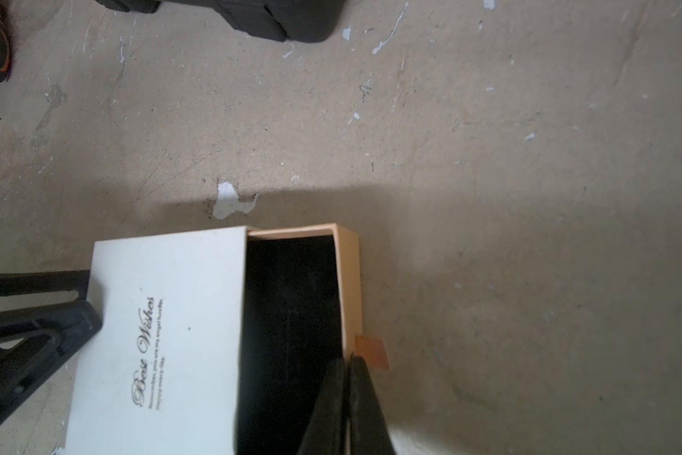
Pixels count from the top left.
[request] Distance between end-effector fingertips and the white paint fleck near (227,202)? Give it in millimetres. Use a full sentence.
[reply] The white paint fleck near (227,202) is located 112 millimetres from the end effector's fingertips.
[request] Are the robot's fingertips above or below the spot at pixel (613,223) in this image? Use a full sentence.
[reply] In the image, the robot's fingertips are below the spot at pixel (613,223).
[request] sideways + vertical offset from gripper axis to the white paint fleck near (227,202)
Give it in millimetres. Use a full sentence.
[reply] In the tool frame, pointing the fingers straight at the white paint fleck near (227,202) calls for a shift of 69 millimetres left and 21 millimetres up.
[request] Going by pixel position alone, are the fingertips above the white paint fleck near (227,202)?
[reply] No.
